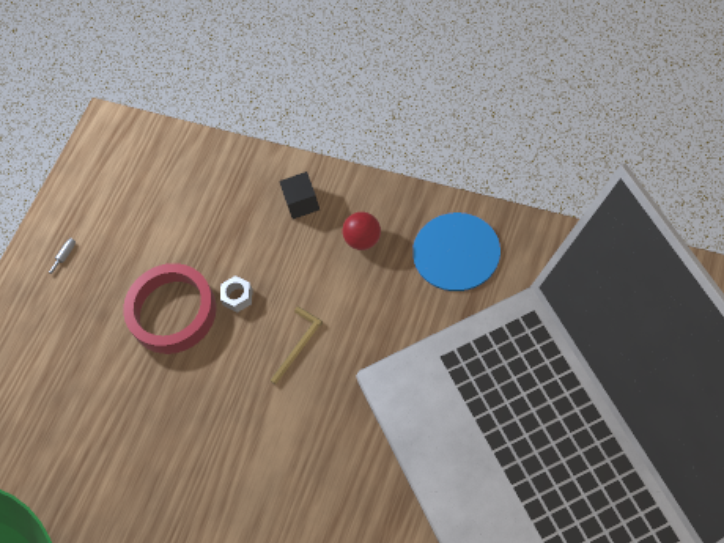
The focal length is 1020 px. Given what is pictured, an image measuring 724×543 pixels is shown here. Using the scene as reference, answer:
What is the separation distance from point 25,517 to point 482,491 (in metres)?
0.450

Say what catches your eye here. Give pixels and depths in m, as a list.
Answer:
- laptop [598,422]: 1.016 m
- ball [361,230]: 1.110 m
- nut [232,287]: 1.134 m
- hex key [299,345]: 1.094 m

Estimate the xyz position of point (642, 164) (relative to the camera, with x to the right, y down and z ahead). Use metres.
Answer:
(0.530, -0.203, 1.937)

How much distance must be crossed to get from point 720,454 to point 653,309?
5.42 inches

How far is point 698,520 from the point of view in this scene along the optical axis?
0.948 meters

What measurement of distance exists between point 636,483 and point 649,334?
14.7 cm

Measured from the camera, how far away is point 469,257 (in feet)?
3.680

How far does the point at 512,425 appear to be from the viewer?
3.360 feet

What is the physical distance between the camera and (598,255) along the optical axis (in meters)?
0.992

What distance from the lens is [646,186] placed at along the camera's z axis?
1916mm

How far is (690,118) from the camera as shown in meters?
1.970

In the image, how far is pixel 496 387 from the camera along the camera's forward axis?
1044mm

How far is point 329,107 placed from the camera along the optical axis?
2.079 m

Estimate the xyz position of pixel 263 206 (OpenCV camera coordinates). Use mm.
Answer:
(-114, -75, 1185)
